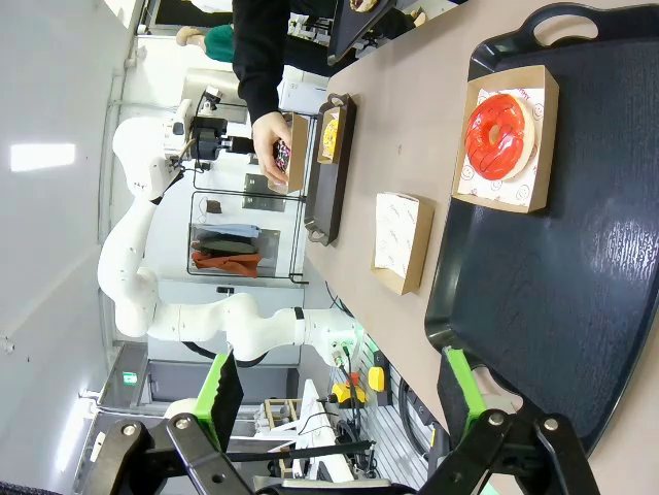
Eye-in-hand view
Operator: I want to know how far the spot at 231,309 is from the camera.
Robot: ~104.1 centimeters
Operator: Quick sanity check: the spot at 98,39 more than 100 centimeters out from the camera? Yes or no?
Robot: yes
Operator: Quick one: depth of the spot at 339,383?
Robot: ~109.1 centimeters
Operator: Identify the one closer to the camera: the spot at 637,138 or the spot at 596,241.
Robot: the spot at 637,138
